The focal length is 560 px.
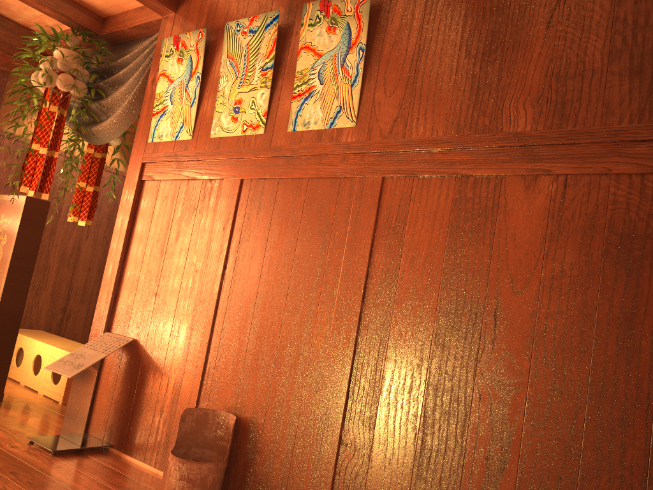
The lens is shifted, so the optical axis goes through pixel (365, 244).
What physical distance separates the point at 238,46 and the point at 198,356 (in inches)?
60.2

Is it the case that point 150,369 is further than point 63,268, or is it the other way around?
point 63,268

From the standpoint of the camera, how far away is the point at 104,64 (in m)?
3.86

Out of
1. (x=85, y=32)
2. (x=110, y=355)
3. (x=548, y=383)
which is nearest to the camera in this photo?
(x=548, y=383)

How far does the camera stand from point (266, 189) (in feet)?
8.48

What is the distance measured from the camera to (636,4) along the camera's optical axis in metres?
1.79

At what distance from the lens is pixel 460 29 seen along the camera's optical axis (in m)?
2.14

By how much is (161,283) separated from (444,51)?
178 cm

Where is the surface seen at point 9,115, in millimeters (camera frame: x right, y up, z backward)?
(-3025, 1097, -4789)

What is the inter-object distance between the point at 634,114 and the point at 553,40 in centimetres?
40

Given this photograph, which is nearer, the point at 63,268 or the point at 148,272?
the point at 148,272

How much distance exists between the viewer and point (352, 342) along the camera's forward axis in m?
2.14

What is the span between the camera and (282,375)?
231 centimetres

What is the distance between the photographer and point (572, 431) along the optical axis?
166 centimetres

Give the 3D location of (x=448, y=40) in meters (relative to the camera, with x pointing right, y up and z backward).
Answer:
(0.32, 0.78, -2.16)

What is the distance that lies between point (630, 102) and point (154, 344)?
7.69ft

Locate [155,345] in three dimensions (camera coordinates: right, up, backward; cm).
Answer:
(-104, -50, -280)

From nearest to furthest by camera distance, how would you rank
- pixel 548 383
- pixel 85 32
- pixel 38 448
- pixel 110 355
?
pixel 548 383 < pixel 38 448 < pixel 110 355 < pixel 85 32

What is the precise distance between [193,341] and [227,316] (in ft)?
0.76

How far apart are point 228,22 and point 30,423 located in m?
2.41

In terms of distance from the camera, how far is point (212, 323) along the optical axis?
259 centimetres

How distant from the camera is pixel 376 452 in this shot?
6.57ft

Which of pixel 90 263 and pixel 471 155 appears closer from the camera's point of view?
pixel 471 155
